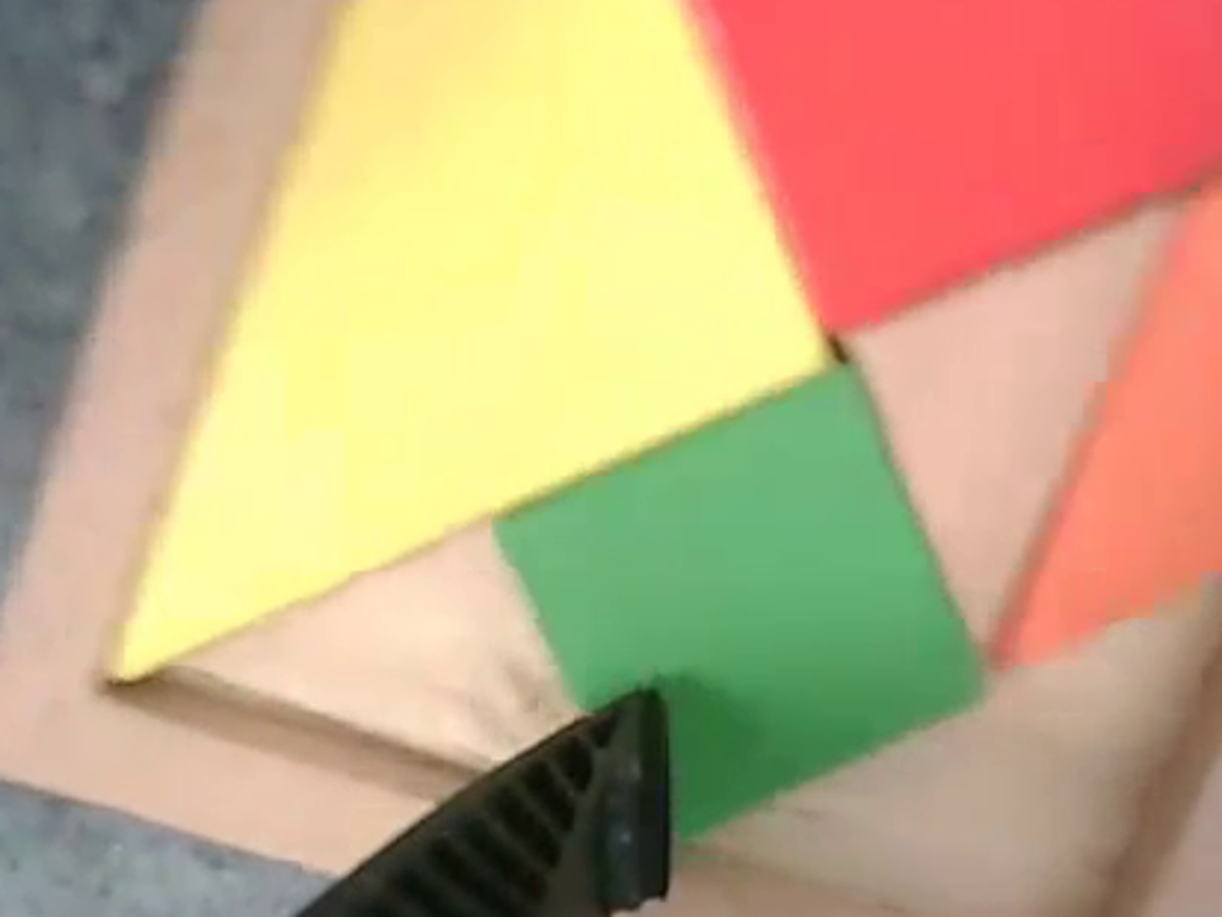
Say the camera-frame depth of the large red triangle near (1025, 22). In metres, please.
0.131 m
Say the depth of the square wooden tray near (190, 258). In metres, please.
0.124 m
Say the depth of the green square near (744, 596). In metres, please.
0.136 m
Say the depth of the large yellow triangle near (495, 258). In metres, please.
0.128 m
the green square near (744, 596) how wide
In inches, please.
1.6 in
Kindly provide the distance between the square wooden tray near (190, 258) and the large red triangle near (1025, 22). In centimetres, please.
8.3 cm
